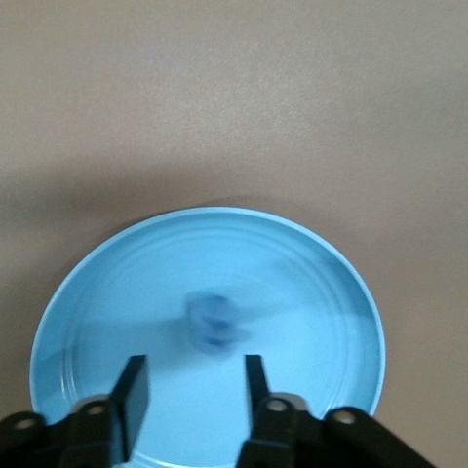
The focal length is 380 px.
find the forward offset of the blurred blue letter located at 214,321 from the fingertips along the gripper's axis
About 0.056 metres
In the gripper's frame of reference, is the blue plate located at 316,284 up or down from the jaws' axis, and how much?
Up: 0.025 metres
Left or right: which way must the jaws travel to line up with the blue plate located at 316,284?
Right
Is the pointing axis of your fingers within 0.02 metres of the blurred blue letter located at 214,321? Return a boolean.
True
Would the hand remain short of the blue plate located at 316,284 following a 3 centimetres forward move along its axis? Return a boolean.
True
